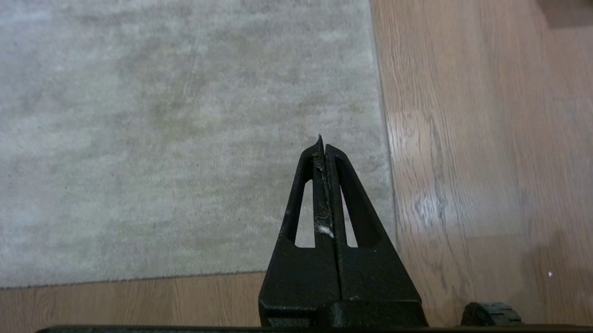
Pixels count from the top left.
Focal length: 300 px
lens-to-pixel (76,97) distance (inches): 29
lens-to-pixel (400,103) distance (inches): 28
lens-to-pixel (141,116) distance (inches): 28
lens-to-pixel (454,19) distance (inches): 30
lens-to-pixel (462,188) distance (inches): 26
